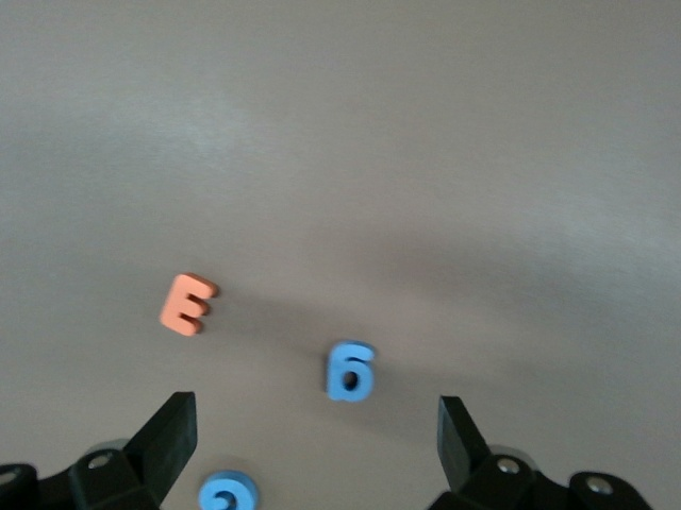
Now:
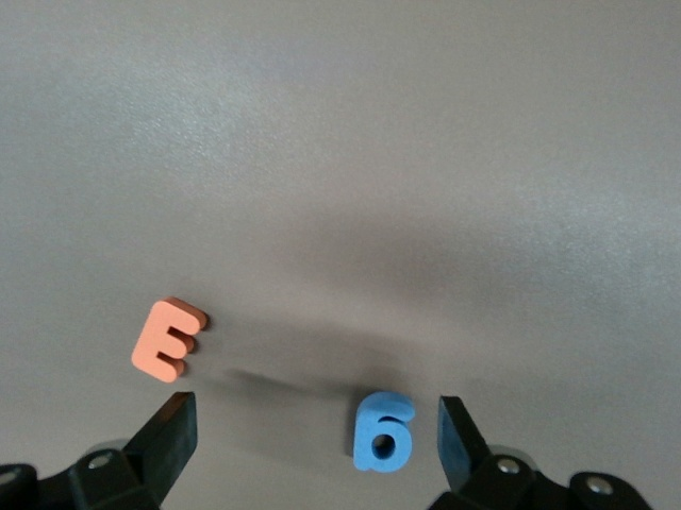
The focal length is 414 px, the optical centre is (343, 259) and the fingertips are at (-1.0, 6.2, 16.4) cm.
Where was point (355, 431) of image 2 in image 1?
[328, 370]
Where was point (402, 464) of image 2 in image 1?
[366, 395]
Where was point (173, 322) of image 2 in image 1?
[191, 290]
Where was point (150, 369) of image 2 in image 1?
[173, 325]
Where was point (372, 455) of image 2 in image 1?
[342, 387]
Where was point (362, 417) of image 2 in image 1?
[333, 358]
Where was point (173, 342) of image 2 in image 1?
[192, 305]
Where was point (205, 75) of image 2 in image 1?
[211, 110]
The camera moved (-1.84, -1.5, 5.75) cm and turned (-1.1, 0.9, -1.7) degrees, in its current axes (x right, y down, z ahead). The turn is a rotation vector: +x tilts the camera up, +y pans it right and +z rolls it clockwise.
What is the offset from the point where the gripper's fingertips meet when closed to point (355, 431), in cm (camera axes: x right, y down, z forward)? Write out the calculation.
In image 1: (328, 370)
Lens distortion: small
With the camera's turn undone = (328, 370) rotated by (1.1, -0.9, 1.7) degrees = (318, 361)
Shift in y = 361 − 431 = -70 px
Pixels from centre = 361 − 259 = 102 px
Depth = (focal length × move down − pixels from centre × move ahead) / shift = (414 × (-1.5) − 102 × 5.75) / (-70) = (-621 − 586.5) / (-70) = -1207.5 / (-70) = 17.2 cm
Right of the camera = (x − centre x) × depth / focal length = (355 − 343) × 17.2 / 414 = 0.5 cm
Down from the camera = (y − centre y) × depth / focal length = (431 − 259) × 17.2 / 414 = 7.1 cm
From the fingertips = (right, down, depth) − fingertips = (0.5, 7.1, 17.2) − (-1.0, 6.2, 16.4) = (1.5, 0.9, 0.8) cm
Would the fingertips close on that exact spot? maybe
